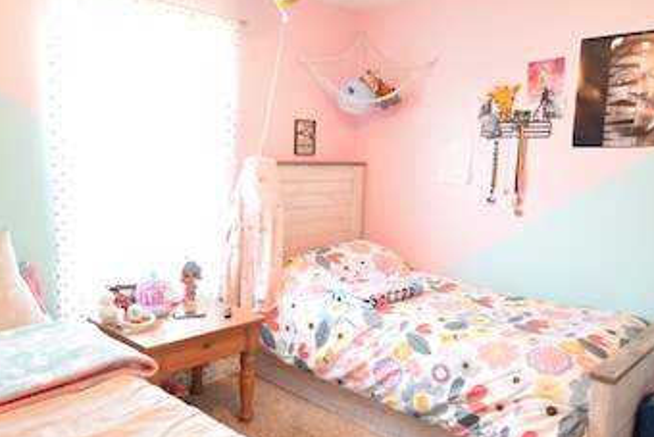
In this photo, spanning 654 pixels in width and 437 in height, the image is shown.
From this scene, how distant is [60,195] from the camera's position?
253 cm

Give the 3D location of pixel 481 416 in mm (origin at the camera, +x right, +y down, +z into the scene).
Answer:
(651, 837, 2222)

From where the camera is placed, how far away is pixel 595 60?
3.00 m

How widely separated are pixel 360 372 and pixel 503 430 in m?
0.77

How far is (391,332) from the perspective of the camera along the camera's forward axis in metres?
2.65

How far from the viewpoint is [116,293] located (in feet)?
8.61

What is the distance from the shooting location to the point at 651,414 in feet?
7.54

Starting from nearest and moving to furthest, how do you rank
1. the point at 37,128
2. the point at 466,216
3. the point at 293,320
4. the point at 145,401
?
1. the point at 145,401
2. the point at 37,128
3. the point at 293,320
4. the point at 466,216

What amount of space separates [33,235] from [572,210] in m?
3.00

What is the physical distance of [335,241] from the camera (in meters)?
4.00

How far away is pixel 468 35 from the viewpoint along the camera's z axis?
3.49m

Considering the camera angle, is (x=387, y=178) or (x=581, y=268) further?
(x=387, y=178)

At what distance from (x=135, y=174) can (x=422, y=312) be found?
1.74 meters

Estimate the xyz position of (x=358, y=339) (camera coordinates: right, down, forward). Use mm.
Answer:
(161, 633, 2720)

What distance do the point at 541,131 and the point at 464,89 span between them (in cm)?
61

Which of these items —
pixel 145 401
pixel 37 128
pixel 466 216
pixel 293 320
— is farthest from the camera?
pixel 466 216

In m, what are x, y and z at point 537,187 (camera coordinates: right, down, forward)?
(1.31, -0.20, 3.27)

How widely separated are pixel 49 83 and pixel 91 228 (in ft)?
2.46

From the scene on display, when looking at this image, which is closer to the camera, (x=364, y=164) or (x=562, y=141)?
(x=562, y=141)

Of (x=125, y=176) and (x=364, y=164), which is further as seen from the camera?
(x=364, y=164)

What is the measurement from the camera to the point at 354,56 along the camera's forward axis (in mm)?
4039

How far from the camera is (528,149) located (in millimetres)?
3288

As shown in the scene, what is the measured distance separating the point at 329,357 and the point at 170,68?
1833mm
